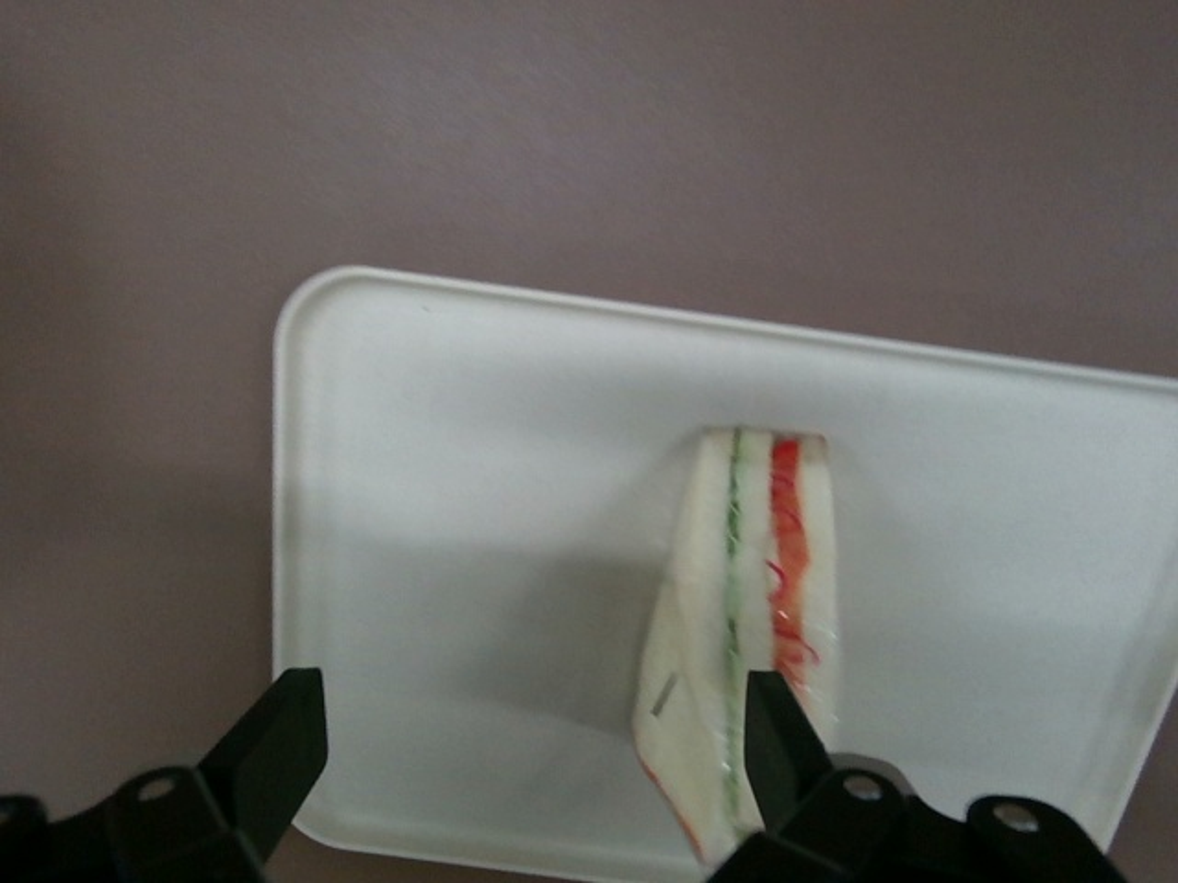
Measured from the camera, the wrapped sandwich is 25 centimeters away.
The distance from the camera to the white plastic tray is 29 centimeters.
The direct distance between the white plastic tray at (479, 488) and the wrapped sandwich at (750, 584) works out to 11 centimeters.
